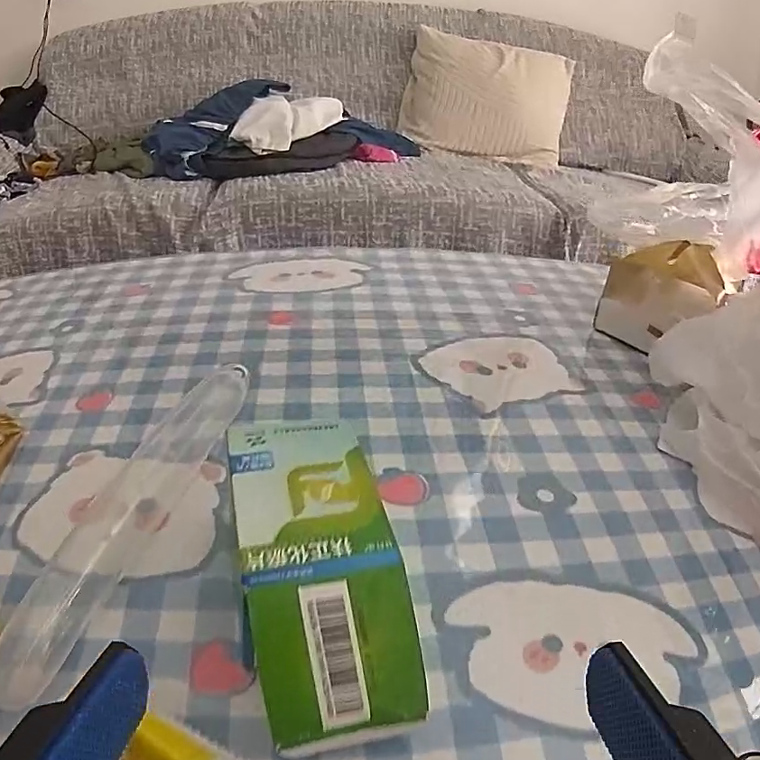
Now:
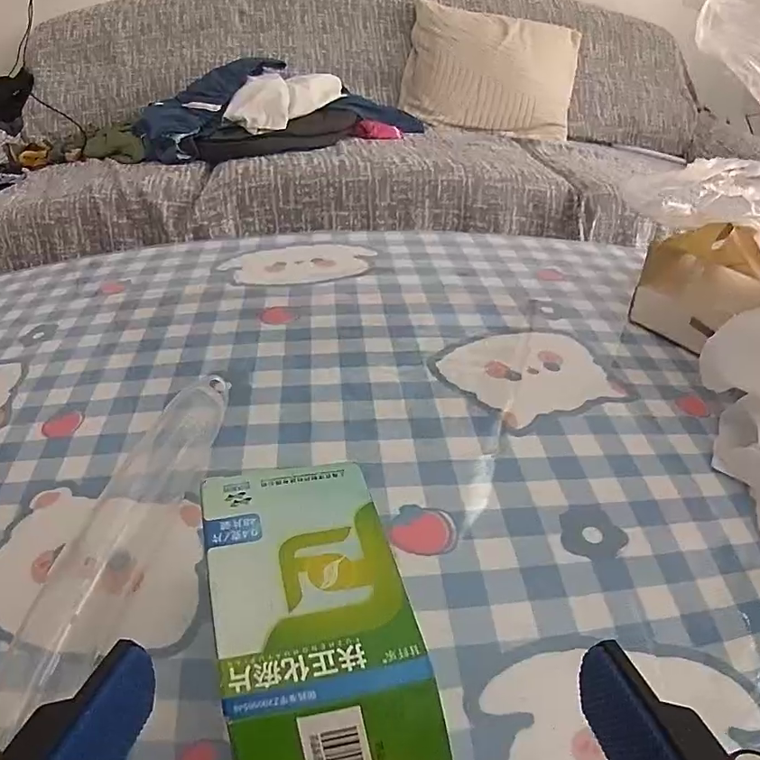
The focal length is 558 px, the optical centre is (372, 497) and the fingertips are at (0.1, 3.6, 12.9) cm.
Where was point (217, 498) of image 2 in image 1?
[240, 440]
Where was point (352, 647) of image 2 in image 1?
[341, 540]
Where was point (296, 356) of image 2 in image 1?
[299, 351]
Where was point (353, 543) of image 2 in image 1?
[344, 472]
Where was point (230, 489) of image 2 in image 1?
[250, 434]
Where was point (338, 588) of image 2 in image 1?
[332, 501]
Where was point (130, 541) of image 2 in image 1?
[156, 491]
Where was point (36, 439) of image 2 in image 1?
[71, 412]
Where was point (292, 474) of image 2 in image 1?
[298, 425]
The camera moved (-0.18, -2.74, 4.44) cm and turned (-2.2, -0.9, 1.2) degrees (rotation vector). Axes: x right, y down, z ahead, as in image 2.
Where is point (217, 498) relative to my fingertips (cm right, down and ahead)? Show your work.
In image 1: (240, 440)
Lens distortion: small
Without the rotation = (240, 440) rotated by (2.2, 0.9, -1.2) degrees = (247, 421)
Parallax in y = 421 − 498 = -77 px
Pixels from centre = 421 − 497 = -76 px
Depth = (focal length × move down − pixels from centre × move ahead) ÷ parallax = (558 × (-2.74) − (-76) × 4.44) ÷ (-77) = (-1528.92 − (-337.44)) ÷ (-77) = -1191.48 ÷ (-77) = 15.5 cm
Right of the camera = (x − centre x) × depth ÷ focal length = (217 − 372) × 15.5 ÷ 558 = -4.3 cm
Down from the camera = (y − centre y) × depth ÷ focal length = (498 − 497) × 15.5 ÷ 558 = 0.0 cm
Offset = (right, down, depth) − fingertips = (-4.3, 0.0, 15.5) − (0.1, 3.6, 12.9) = (-4.4, -3.6, 2.6) cm
Between the fingers? no
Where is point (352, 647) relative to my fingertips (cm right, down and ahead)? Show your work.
In image 1: (341, 540)
Lens distortion: small
Without the rotation = (341, 540) rotated by (2.2, 0.9, -1.2) degrees = (351, 519)
Parallax in y = 519 − 647 = -128 px
Pixels from centre = 519 − 497 = 22 px
Depth = (focal length × move down − pixels from centre × move ahead) ÷ parallax = (558 × (-2.74) − 22 × 4.44) ÷ (-128) = (-1528.92 − 97.68) ÷ (-128) = -1626.6 ÷ (-128) = 12.7 cm
Right of the camera = (x − centre x) × depth ÷ focal length = (352 − 372) × 12.7 ÷ 558 = -0.5 cm
Down from the camera = (y − centre y) × depth ÷ focal length = (647 − 497) × 12.7 ÷ 558 = 3.4 cm
Offset = (right, down, depth) − fingertips = (-0.5, 3.4, 12.7) − (0.1, 3.6, 12.9) = (-0.6, -0.2, -0.2) cm
Between the fingers? yes
